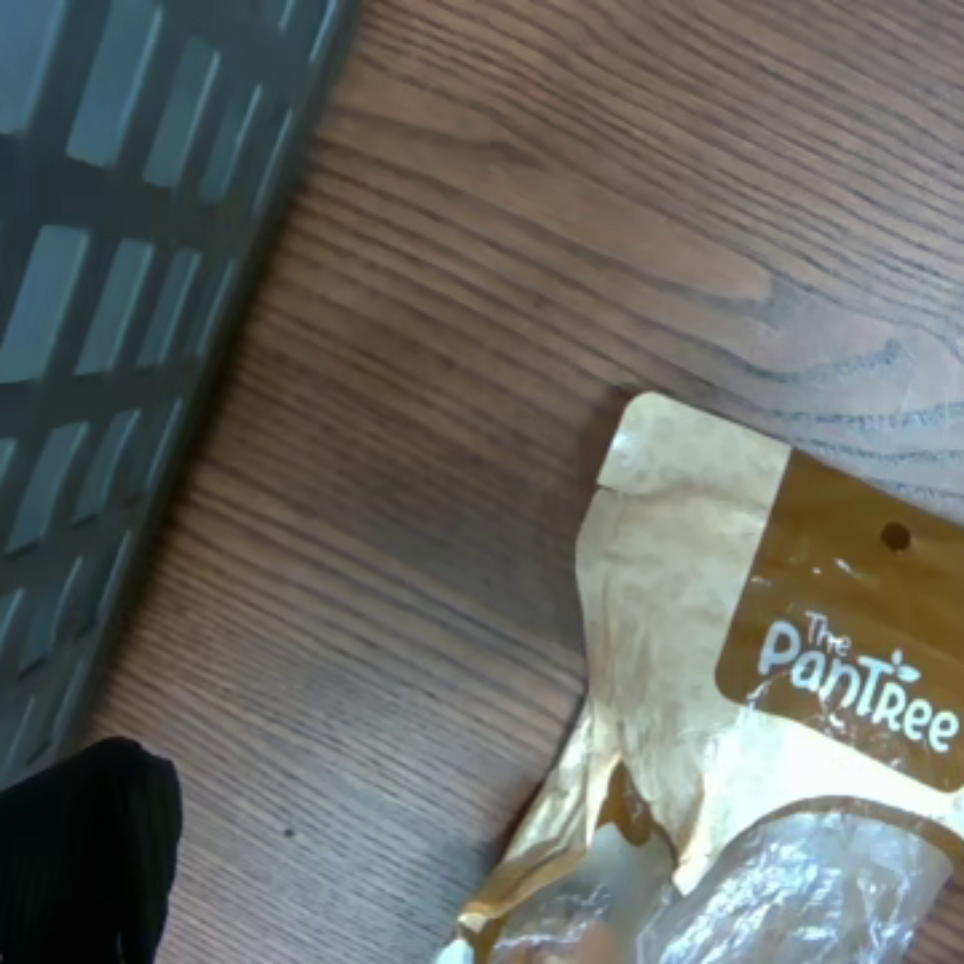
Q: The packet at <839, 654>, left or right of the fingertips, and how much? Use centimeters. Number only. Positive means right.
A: +6.3
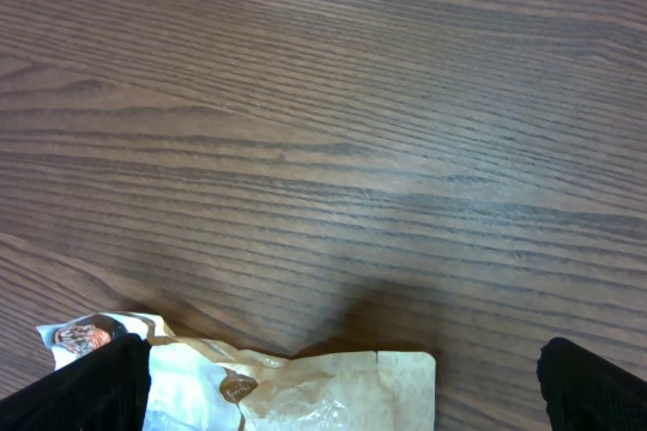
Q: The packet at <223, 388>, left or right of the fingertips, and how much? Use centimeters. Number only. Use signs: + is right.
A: -7.0
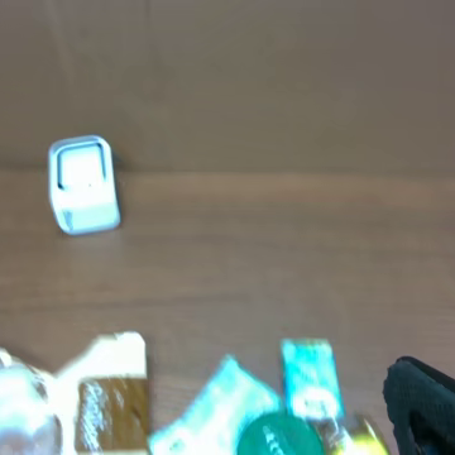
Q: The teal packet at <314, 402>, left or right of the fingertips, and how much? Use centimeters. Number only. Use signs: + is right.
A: +11.0
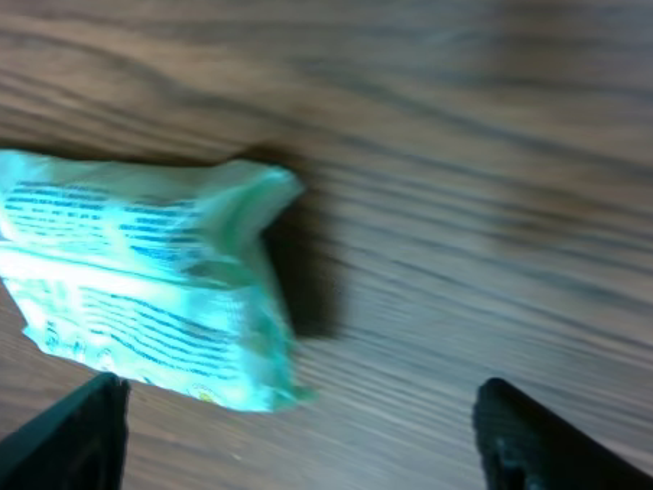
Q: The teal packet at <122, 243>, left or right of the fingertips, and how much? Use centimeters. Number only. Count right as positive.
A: -4.8
